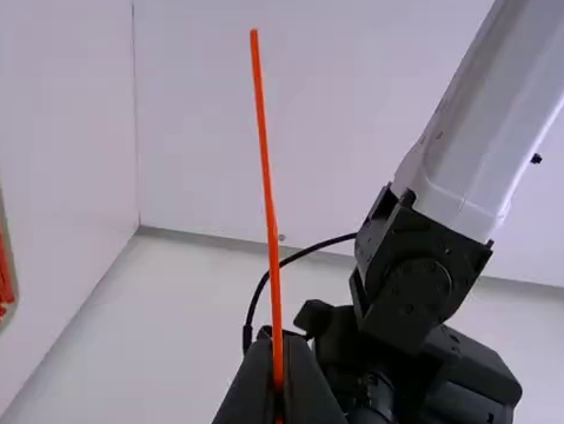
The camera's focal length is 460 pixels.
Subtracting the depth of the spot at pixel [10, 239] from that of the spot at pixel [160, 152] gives 0.37 metres.
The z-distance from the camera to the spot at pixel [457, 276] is 0.25 metres.
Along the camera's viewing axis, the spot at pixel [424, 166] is 0.26 metres out.
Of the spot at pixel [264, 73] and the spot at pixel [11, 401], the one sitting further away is the spot at pixel [264, 73].
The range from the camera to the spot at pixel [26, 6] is 0.49 metres.
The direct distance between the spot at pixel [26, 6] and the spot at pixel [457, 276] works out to 0.51 metres.
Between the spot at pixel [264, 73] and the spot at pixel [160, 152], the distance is 0.26 metres.
